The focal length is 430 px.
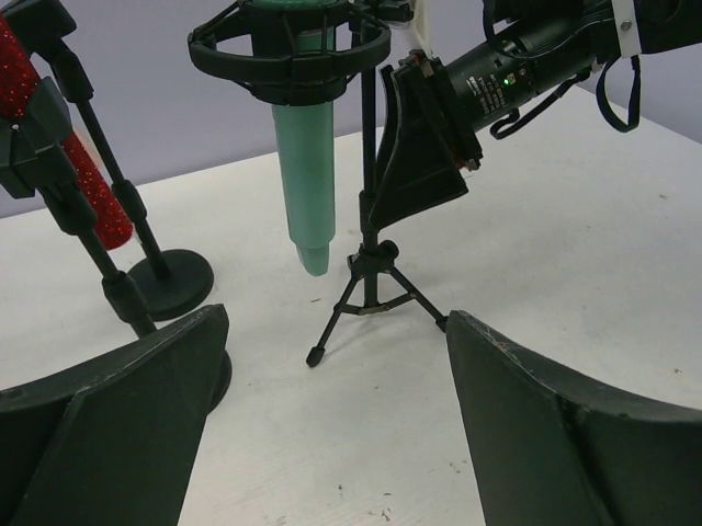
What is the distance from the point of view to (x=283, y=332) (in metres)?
0.47

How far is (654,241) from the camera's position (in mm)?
546

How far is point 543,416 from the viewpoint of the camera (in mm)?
76

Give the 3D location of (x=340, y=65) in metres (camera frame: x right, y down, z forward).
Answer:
(-0.004, -0.090, 0.191)

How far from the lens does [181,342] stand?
11.3cm

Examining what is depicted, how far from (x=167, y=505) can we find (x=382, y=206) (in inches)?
10.34

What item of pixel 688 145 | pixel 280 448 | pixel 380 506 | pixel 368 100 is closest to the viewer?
pixel 368 100

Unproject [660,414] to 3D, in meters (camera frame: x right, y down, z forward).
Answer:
(0.046, 0.022, 0.063)

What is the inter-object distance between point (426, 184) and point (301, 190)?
10.9 cm

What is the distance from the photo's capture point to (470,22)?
2.478ft

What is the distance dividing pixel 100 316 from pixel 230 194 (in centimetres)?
25.8

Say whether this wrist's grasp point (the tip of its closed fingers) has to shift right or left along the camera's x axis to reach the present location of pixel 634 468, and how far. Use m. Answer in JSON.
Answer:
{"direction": "right", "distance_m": 0.041}

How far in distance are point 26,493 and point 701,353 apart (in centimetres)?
54.8

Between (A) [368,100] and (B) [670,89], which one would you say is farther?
(B) [670,89]

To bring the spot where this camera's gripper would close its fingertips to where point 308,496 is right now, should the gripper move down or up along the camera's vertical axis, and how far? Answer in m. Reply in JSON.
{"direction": "down", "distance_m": 0.171}

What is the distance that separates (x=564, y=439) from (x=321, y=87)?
18.0 cm

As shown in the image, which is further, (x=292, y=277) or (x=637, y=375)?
(x=292, y=277)

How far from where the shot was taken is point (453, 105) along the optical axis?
0.29 meters

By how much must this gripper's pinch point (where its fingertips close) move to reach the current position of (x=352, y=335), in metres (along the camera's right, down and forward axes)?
(0.009, 0.056, 0.315)

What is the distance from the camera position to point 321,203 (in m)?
0.27

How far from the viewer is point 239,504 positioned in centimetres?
34.9

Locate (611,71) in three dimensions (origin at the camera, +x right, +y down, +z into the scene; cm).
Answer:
(53.0, -39.6, 85.9)

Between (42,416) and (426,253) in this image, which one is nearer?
(42,416)

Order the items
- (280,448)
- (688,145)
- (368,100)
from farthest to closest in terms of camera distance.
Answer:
(688,145)
(280,448)
(368,100)

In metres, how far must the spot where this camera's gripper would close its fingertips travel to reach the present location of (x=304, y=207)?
0.13

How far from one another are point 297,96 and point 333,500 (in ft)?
1.01

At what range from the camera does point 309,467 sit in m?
0.37
